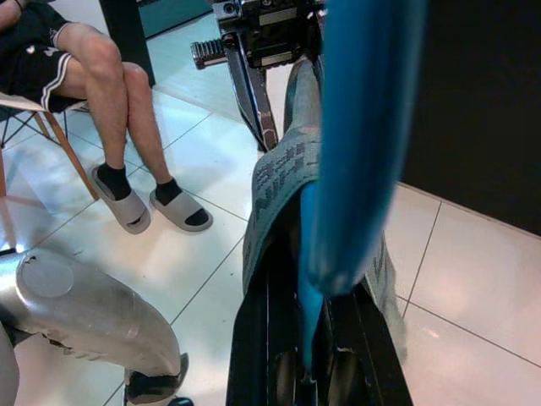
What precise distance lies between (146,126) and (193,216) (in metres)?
0.31

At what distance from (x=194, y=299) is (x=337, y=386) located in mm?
965

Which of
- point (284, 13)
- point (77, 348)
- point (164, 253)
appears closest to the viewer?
point (284, 13)

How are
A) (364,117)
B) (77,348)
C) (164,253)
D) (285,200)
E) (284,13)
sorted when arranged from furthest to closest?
(164,253) → (77,348) → (284,13) → (285,200) → (364,117)

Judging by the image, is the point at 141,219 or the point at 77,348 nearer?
the point at 77,348

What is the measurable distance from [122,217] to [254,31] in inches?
40.01

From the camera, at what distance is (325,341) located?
0.07 metres

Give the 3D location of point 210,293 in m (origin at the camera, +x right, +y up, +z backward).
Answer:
(-0.176, -0.281, -0.982)

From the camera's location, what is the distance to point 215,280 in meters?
1.01

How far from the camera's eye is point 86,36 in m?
0.88

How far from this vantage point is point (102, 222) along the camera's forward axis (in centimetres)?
114.4

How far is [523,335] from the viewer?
0.94 meters

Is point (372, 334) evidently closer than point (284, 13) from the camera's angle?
Yes

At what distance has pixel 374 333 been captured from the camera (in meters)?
0.07

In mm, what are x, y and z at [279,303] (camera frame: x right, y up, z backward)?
(2, -22, -72)

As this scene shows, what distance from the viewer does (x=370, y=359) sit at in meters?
0.06

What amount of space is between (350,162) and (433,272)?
1128mm

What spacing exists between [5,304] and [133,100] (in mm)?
768

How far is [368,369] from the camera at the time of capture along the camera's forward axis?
0.06 meters

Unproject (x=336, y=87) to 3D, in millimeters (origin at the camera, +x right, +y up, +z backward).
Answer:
(12, 20, -62)

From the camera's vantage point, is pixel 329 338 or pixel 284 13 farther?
pixel 284 13

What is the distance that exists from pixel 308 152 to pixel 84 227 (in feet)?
4.01

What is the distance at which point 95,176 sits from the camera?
3.404 ft
